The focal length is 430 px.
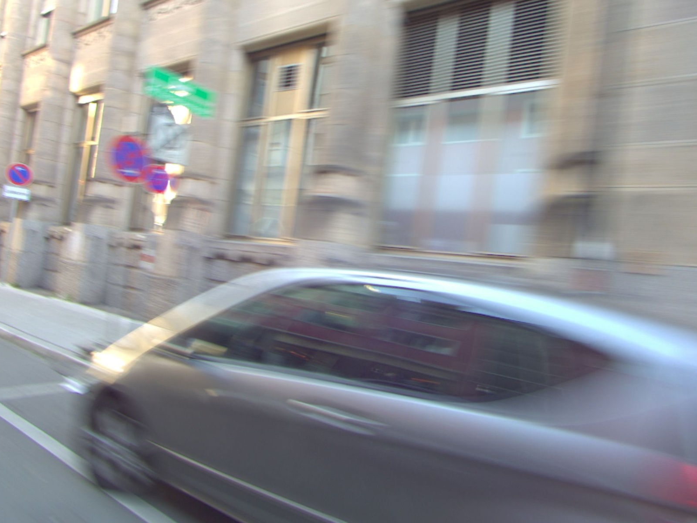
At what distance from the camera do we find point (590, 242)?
14.9ft

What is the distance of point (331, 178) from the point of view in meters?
6.30

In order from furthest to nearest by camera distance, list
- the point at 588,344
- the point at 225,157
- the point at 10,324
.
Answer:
1. the point at 225,157
2. the point at 10,324
3. the point at 588,344

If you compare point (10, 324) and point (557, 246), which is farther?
point (10, 324)

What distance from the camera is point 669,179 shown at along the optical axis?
4.18 m

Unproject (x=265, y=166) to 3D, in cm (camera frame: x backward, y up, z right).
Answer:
(-823, 176, -159)

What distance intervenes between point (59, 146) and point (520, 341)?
45.5 ft

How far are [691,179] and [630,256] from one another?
0.81 m

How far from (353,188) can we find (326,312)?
309 centimetres

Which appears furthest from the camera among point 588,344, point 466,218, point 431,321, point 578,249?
point 466,218

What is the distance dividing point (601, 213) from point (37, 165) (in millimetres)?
13452

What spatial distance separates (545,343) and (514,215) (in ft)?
14.3

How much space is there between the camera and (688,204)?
4.07 meters

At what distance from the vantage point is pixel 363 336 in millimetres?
3507

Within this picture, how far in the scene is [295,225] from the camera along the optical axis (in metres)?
7.78

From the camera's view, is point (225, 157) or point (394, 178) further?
point (225, 157)

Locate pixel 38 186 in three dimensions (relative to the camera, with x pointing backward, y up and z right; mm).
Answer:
(-11598, 2018, -8628)

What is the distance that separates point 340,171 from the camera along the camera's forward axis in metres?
6.28

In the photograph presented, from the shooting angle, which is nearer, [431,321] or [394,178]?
[431,321]

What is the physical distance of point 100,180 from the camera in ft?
32.2

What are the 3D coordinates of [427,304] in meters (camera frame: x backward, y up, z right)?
(-1.96, -0.19, 0.35)

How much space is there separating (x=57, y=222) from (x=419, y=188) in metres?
10.7

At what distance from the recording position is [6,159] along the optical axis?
13.5 m
